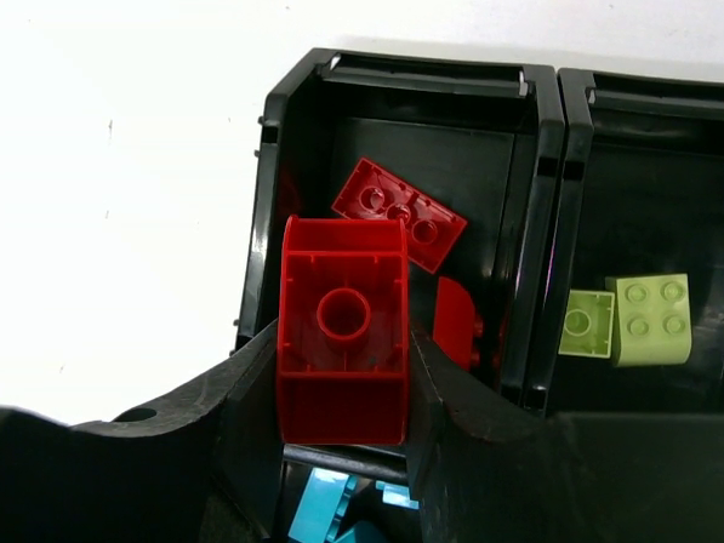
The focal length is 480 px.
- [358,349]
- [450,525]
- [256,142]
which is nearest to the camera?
[450,525]

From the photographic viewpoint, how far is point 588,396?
0.253m

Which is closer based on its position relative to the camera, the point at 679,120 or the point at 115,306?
the point at 679,120

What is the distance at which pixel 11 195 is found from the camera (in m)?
0.311

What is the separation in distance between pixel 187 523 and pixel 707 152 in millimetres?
277

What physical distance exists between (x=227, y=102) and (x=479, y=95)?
0.496 ft

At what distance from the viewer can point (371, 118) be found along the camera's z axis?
0.864 ft

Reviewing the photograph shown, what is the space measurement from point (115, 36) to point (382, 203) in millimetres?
205

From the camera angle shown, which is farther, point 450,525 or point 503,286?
point 503,286

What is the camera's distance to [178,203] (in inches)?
11.43

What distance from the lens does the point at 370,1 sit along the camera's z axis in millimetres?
265

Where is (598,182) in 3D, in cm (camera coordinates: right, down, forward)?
(12.4, -4.7, 24.7)

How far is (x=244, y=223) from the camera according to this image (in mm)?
283

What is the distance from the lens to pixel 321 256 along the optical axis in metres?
0.122

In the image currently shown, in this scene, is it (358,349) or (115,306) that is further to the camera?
(115,306)

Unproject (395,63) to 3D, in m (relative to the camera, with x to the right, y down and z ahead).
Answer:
(0.017, -0.101, 0.229)

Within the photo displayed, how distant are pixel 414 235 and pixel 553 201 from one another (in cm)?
7.5

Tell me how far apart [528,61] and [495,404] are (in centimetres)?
22.8

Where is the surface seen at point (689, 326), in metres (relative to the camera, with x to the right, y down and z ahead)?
(0.157, 0.026, 0.224)

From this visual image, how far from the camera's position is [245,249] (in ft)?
0.931

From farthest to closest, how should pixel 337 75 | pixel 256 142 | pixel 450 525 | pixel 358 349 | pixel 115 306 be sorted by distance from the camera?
1. pixel 115 306
2. pixel 256 142
3. pixel 337 75
4. pixel 358 349
5. pixel 450 525

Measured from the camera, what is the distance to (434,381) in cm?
9.3

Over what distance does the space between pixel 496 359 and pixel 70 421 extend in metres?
0.278
